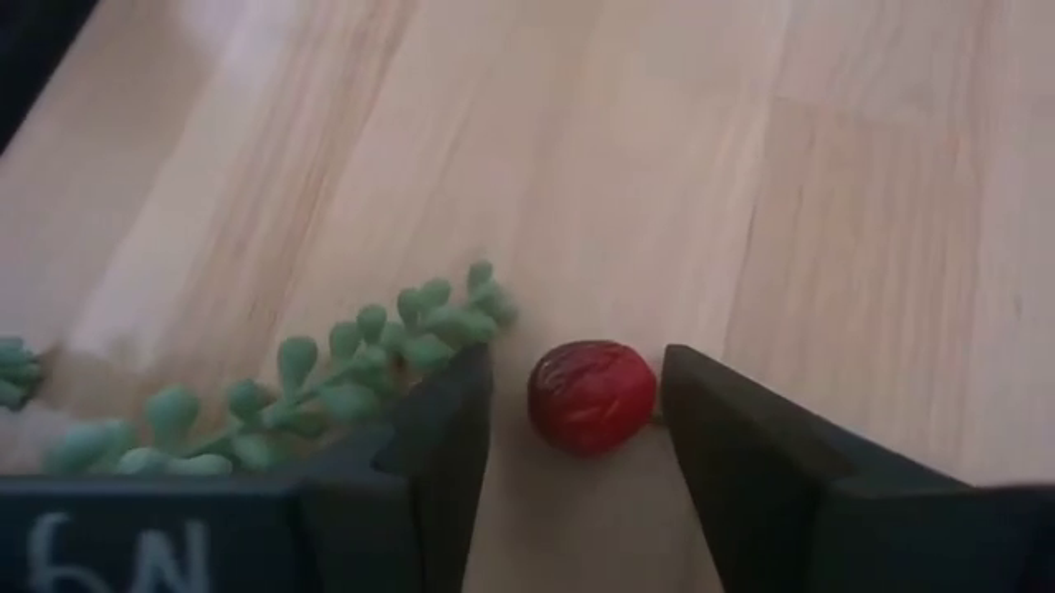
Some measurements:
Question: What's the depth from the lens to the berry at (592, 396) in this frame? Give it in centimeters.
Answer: 9.1 cm

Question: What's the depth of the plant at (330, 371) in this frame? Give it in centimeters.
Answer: 10.6 cm

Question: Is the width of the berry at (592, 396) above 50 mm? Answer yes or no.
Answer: no

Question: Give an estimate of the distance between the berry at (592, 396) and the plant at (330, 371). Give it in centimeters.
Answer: 5.3 cm

